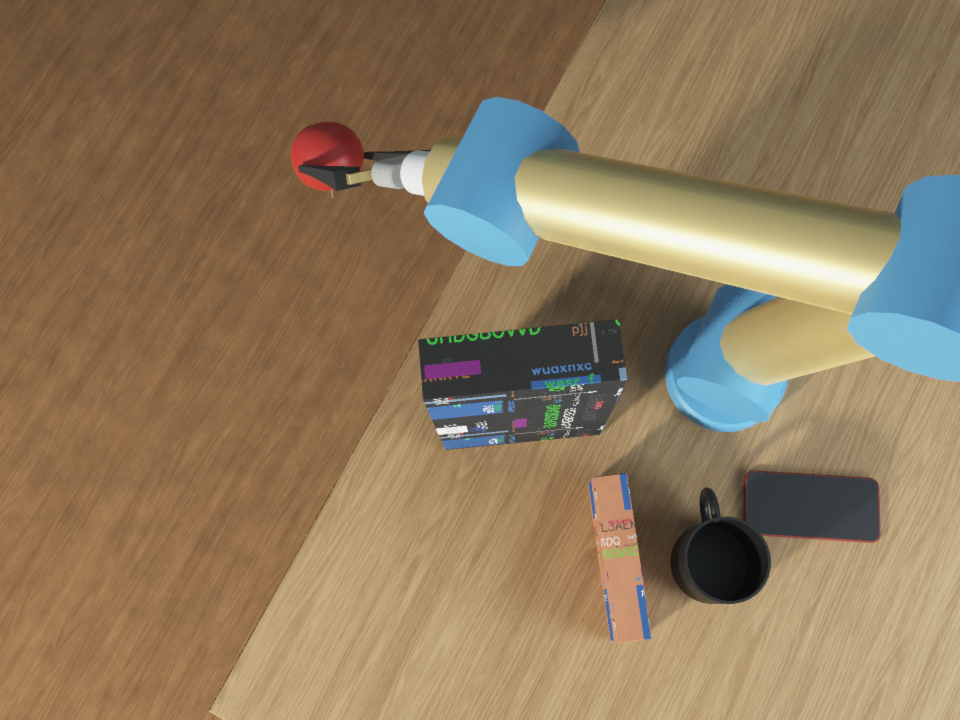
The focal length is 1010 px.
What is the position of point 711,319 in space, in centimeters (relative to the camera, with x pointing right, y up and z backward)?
(25.1, 4.4, -109.0)

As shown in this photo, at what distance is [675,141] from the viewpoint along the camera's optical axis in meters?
1.284

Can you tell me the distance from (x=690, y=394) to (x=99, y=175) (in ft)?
5.381

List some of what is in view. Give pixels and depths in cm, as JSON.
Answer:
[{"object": "phone", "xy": [812, 506], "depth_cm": 116.2}, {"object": "mug", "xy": [720, 557], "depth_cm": 115.6}]

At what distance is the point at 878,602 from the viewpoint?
3.746 ft

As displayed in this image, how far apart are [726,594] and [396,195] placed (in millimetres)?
1338

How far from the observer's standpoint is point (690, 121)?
1.290 m

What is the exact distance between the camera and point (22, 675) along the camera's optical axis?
2.013 m

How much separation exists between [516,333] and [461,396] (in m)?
0.077

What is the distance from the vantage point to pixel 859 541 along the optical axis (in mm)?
1151

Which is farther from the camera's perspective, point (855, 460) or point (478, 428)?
point (855, 460)

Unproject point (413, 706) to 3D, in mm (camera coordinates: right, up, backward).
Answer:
(-75, -390, -1133)

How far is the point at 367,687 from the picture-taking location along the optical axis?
3.737 feet

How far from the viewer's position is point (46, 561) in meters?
2.065

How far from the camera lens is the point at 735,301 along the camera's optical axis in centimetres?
107.6

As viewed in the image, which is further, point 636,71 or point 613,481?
point 636,71

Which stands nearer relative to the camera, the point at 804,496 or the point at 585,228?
the point at 585,228

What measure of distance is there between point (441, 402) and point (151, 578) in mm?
1354
